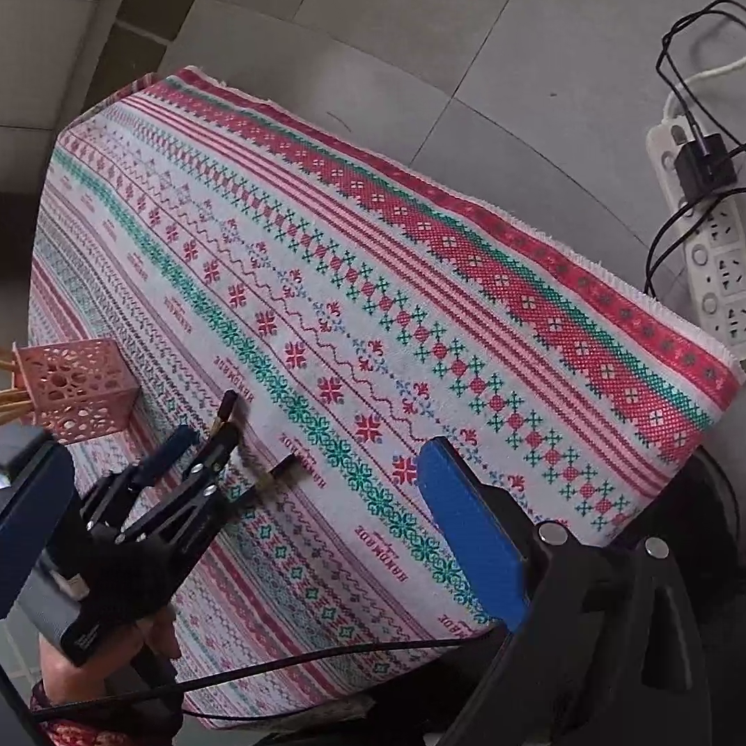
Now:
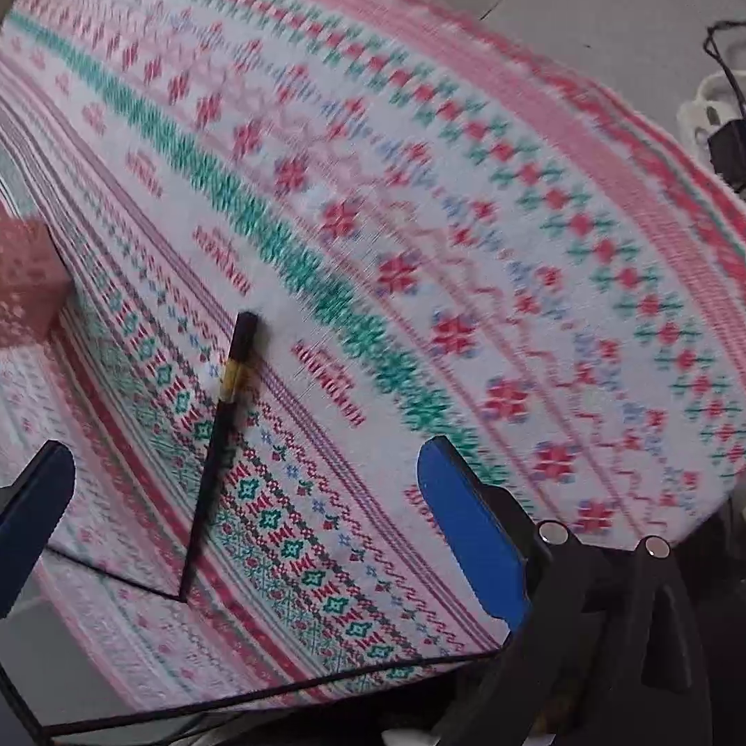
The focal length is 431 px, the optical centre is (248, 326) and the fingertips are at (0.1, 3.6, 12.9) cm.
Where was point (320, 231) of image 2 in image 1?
[285, 362]
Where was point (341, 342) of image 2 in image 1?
[306, 434]
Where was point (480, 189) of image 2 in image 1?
[373, 331]
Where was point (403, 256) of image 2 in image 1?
[332, 379]
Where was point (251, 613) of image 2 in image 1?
[279, 624]
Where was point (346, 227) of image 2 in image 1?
[299, 360]
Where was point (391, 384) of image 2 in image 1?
[337, 460]
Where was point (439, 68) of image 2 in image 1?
[343, 242]
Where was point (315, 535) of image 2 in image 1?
[308, 562]
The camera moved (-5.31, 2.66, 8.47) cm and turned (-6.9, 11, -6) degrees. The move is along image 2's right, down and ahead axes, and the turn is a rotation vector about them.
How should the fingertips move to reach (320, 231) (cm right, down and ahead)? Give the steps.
Same point in image 1: (285, 362)
Lens distortion: small
With the camera's turn undone = (285, 362) rotated by (6.9, -11, 6) degrees = (201, 309)
Shift in x = 201 − 320 = -119 px
Pixels from centre = 201 − 248 = -47 px
Depth = (focal length × move right − pixels from centre × move ahead) / shift = (431 × (-5.31) − (-47) × 8.47) / (-119) = (-2288.61 − (-398.09)) / (-119) = -1890.52 / (-119) = 15.9 cm
Right of the camera = (x − centre x) × depth / focal length = (320 − 248) × 15.9 / 431 = 2.7 cm
Down from the camera = (y − centre y) × depth / focal length = (231 − 326) × 15.9 / 431 = -3.5 cm
Offset = (right, down, depth) − fingertips = (2.7, -3.5, 15.9) − (0.1, 3.6, 12.9) = (2.6, -7.1, 3.0) cm
Between the fingers? no
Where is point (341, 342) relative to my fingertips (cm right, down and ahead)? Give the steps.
Same point in image 1: (306, 434)
Lens distortion: small
With the camera's turn undone = (306, 434) rotated by (6.9, -11, 6) degrees = (214, 381)
Shift in x = 214 − 341 = -127 px
Pixels from centre = 214 − 248 = -34 px
Depth = (focal length × move right − pixels from centre × move ahead) / shift = (431 × (-5.31) − (-34) × 8.47) / (-127) = (-2288.61 − (-287.98)) / (-127) = -2000.63 / (-127) = 15.8 cm
Right of the camera = (x − centre x) × depth / focal length = (341 − 248) × 15.8 / 431 = 3.4 cm
Down from the camera = (y − centre y) × depth / focal length = (342 − 326) × 15.8 / 431 = 0.6 cm
Offset = (right, down, depth) − fingertips = (3.4, 0.6, 15.8) − (0.1, 3.6, 12.9) = (3.3, -3.0, 2.9) cm
Between the fingers? no
